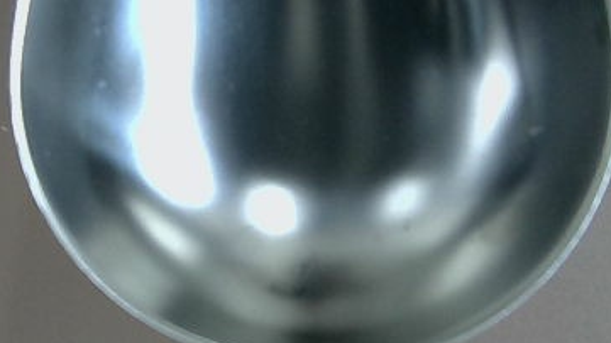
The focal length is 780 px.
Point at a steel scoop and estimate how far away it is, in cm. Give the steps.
Position in the image: (317, 63)
Endpoints: (46, 214), (589, 214)
Apparent size = 589 - 46 = 543 px
Physical size: about 9.0 cm
Depth = focal length * physical size / apparent size = 780 * 9.0 / 543 = 12.9 cm
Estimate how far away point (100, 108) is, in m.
0.14
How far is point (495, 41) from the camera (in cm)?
13.9
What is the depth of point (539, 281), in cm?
12.9
